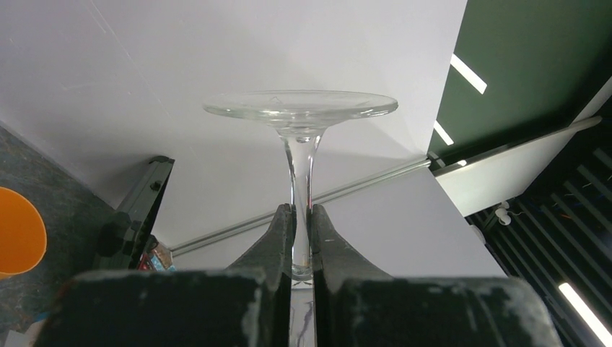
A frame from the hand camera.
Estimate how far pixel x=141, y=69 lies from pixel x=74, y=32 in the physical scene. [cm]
10.4 cm or so.

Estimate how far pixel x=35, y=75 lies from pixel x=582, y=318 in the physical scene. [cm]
301.1 cm or so.

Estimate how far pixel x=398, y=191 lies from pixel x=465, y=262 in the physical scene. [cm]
29.9 cm or so.

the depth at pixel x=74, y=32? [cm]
48.2 cm or so.

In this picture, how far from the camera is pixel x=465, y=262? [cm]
Maybe 93.2 cm.

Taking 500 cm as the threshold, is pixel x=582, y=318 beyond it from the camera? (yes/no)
no

